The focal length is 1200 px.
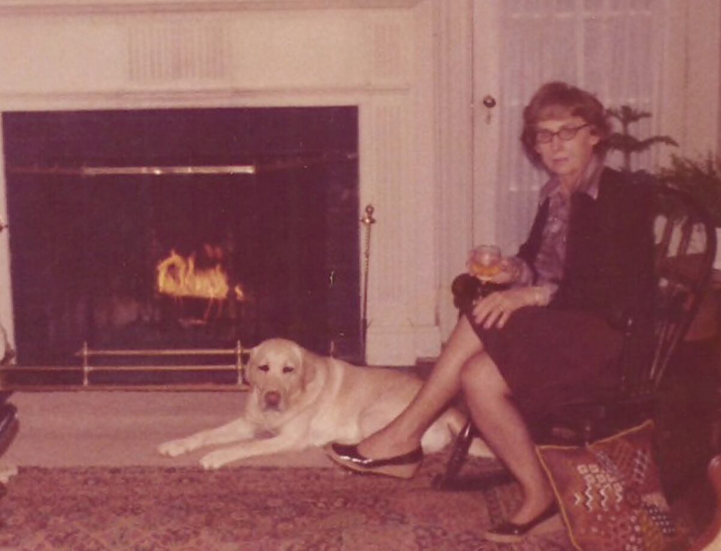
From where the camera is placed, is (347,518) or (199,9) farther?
(199,9)

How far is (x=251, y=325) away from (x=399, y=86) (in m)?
1.17

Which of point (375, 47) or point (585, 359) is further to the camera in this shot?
point (375, 47)

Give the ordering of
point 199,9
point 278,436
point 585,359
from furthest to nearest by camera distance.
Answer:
point 199,9 → point 278,436 → point 585,359

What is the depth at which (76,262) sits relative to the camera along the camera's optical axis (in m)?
5.05

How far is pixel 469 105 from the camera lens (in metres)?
5.02

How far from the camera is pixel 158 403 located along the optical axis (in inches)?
182

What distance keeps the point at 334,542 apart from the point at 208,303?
1942 mm

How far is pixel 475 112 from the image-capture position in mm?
5056

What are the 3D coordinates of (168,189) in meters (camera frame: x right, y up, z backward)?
(-0.79, 0.36, -4.94)

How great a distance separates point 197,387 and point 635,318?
2130 millimetres

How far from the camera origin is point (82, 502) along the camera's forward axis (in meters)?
3.60

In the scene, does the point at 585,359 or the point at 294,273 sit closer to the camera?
the point at 585,359

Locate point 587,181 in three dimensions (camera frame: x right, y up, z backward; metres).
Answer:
(0.62, 0.26, -3.30)

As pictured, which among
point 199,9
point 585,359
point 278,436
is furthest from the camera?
point 199,9

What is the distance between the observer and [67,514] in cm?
350

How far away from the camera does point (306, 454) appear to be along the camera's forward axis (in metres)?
4.03

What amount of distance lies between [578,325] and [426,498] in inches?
29.3

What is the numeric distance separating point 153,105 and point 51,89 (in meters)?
0.41

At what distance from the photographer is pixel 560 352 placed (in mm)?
3250

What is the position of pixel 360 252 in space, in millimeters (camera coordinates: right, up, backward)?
(-1, 96, -5052)

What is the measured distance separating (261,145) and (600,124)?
1923 millimetres

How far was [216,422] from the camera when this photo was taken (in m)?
4.36
